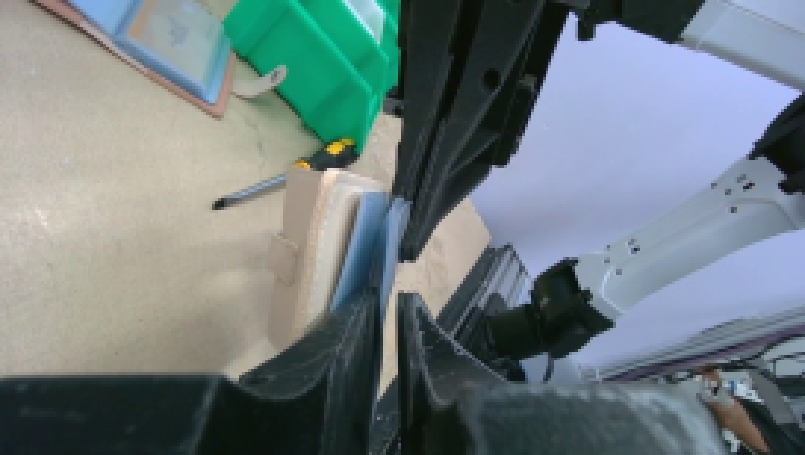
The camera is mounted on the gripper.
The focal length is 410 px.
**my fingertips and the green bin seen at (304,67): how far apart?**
~30.8 cm

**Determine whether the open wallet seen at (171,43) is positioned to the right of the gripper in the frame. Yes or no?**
no

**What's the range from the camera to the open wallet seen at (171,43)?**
~30.6 cm

